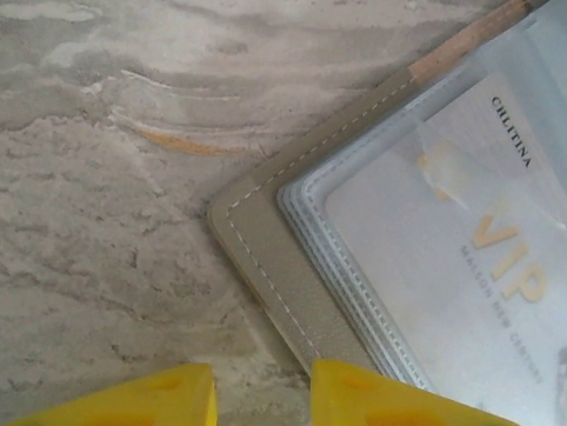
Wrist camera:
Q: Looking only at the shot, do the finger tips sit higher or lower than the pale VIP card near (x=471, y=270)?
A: lower
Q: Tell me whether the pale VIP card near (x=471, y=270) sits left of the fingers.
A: no
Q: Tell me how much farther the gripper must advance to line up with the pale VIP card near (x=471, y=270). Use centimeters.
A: 1.9
